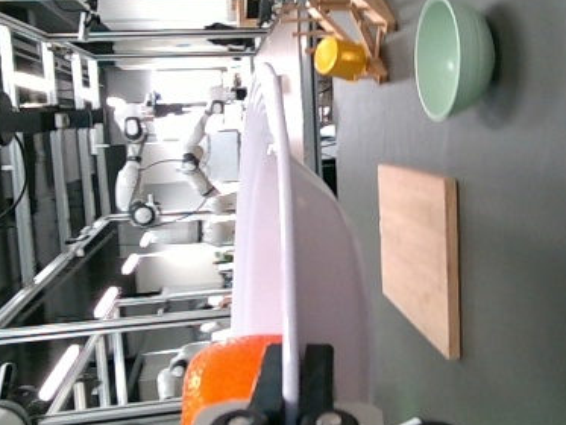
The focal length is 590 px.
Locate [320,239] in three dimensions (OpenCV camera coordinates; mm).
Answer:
(12, 8, 177)

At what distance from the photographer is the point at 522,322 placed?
23.13 inches

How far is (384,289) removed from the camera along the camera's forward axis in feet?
3.507

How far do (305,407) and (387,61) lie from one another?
92.4 cm

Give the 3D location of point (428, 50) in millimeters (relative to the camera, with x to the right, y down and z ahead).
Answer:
(173, -192, 677)

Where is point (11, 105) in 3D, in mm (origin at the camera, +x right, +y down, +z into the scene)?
(-345, -138, 767)

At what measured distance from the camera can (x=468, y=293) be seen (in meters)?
0.725

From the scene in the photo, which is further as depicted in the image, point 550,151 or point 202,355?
point 550,151

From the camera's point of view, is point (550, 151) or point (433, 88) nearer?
point (550, 151)

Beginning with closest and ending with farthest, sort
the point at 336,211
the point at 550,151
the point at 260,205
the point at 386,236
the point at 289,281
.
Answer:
the point at 289,281, the point at 336,211, the point at 260,205, the point at 550,151, the point at 386,236

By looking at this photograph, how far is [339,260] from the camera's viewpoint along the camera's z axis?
0.583ft

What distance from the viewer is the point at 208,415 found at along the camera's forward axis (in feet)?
0.433

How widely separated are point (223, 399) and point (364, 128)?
40.83 inches

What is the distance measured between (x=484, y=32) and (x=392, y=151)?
439 millimetres

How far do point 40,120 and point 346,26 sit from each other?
702 millimetres

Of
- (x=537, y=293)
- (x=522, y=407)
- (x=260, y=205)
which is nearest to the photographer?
(x=260, y=205)

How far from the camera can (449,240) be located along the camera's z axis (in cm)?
74.1

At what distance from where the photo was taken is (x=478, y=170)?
26.20 inches

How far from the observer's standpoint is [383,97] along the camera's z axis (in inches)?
40.74

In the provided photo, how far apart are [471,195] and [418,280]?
0.216 meters

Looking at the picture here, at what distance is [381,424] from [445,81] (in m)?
0.598

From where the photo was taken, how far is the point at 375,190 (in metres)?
1.126

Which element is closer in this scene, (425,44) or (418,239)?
(425,44)
